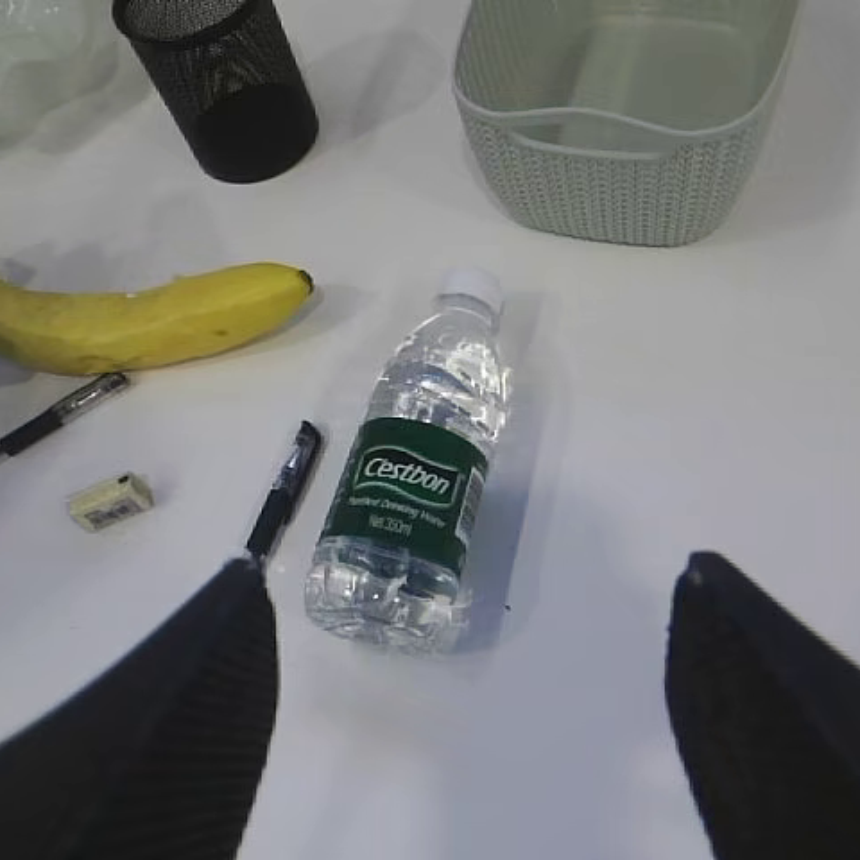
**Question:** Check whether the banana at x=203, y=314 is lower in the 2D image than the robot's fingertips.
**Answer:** no

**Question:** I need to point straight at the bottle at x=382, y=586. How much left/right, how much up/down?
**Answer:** left by 29 mm, then down by 130 mm

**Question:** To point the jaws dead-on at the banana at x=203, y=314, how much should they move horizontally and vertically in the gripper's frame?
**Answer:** left by 125 mm, then down by 71 mm

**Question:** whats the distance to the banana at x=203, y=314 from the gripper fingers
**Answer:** 351 mm

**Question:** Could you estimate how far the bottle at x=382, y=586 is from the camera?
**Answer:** 333 mm

